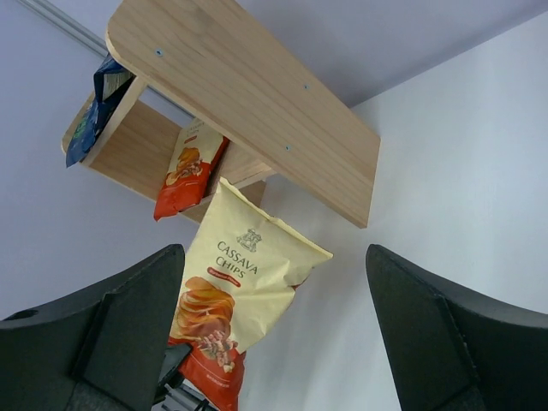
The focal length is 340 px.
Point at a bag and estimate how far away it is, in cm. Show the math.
Pixel: (248, 261)
Endpoints: (181, 371), (276, 218)
Apparent span = sqrt((276 - 181)**2 + (371 - 218)**2) = 180 px
Actual span ~ 24.0 cm
Distance from the camera = focal length * actual span / apparent span = 340 * 24.0 / 180 = 45.3 cm
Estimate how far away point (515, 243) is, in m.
0.398
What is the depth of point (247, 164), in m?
0.573
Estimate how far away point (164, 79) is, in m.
0.397
